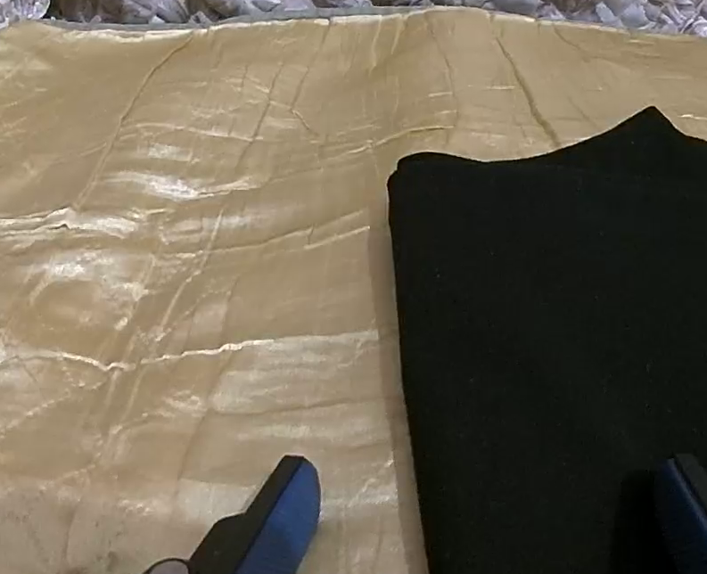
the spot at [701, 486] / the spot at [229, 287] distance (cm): 15.3
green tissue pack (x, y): green tissue pack not found
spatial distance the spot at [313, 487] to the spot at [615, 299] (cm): 9.0
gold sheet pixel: [73, 274]
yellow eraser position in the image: not found
